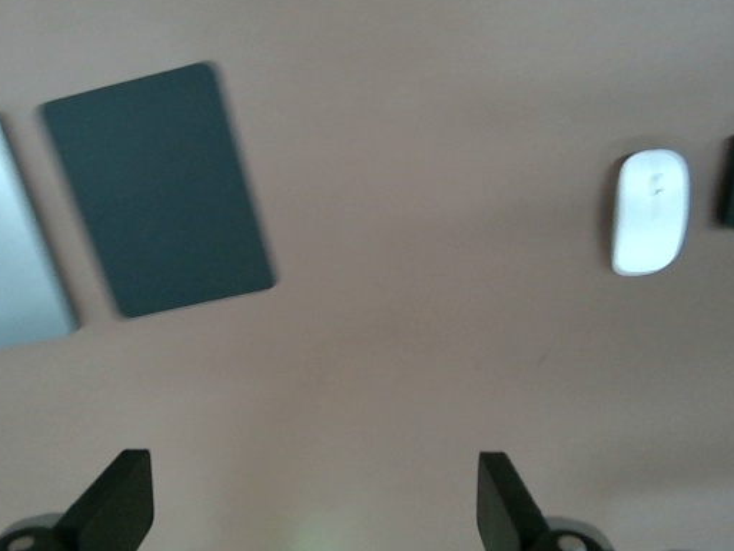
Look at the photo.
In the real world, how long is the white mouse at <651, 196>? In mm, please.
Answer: 114mm.
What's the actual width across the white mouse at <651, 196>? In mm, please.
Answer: 64mm.
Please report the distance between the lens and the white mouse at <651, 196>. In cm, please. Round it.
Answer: 48cm.
